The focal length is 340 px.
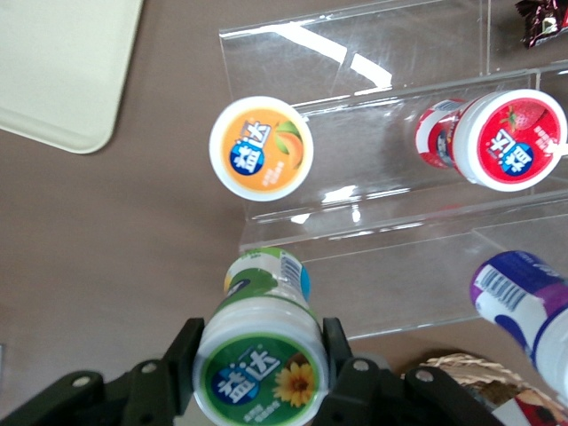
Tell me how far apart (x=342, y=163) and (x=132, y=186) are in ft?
0.71

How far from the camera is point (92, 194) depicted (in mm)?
354

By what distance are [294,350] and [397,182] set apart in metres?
0.27

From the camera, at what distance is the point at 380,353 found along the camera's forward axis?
40.7 cm

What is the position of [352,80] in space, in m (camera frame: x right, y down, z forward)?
(0.063, -0.130, 0.333)

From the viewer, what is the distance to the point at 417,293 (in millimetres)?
234

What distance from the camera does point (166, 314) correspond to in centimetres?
38.8

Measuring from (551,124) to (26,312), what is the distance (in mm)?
508

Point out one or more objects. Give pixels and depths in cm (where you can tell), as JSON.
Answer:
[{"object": "clear acrylic stand", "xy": [390, 257]}, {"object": "green gum", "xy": [262, 374], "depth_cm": 13.1}]

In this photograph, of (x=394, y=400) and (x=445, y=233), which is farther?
(x=445, y=233)

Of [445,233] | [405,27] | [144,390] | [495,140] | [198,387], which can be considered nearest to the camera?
[144,390]

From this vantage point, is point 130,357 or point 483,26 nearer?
point 483,26

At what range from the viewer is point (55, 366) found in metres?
0.40

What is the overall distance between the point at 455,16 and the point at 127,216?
382 mm

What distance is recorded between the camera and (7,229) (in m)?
0.36

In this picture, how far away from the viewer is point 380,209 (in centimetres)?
36.3

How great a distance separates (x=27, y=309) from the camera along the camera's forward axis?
1.255ft

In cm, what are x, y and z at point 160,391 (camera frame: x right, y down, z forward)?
(-3.4, 4.8, 9.1)
